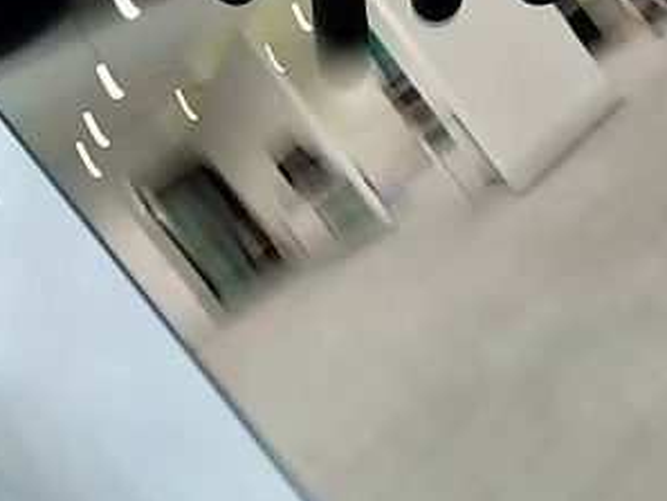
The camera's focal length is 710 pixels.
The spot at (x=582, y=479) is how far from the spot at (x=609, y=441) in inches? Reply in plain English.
They're about 2.8 inches apart.
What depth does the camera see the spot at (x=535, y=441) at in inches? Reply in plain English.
The spot at (x=535, y=441) sits about 43.9 inches away.
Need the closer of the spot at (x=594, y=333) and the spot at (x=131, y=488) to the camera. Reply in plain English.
The spot at (x=131, y=488) is the nearer one.
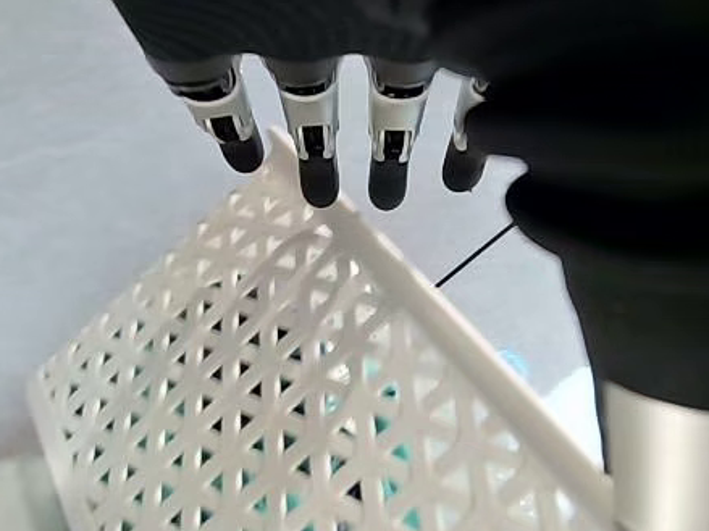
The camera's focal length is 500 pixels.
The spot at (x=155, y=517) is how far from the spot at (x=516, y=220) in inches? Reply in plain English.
They're about 6.4 inches apart.
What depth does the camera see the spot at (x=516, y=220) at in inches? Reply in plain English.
The spot at (x=516, y=220) sits about 2.5 inches away.
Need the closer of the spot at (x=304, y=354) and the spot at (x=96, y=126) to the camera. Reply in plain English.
The spot at (x=304, y=354) is the nearer one.
